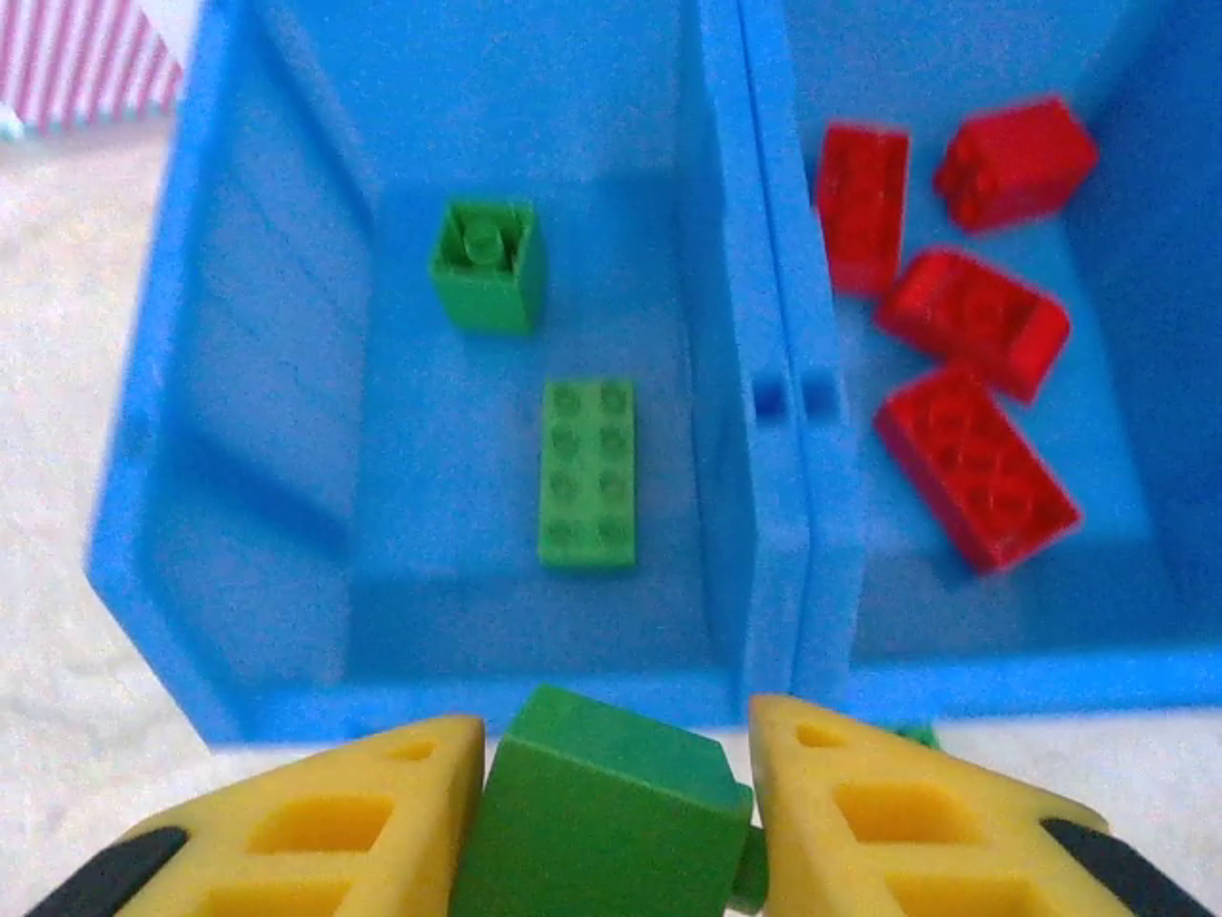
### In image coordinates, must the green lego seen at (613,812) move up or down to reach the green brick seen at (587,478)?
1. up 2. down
1

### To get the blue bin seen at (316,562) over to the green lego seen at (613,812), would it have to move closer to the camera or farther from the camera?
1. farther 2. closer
2

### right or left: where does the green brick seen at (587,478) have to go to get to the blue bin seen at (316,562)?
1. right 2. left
2

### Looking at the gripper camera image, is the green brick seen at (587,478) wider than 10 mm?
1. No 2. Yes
2

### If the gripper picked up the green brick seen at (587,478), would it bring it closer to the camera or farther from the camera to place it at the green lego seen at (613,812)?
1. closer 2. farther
1

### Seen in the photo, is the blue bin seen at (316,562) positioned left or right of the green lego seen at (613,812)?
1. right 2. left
2

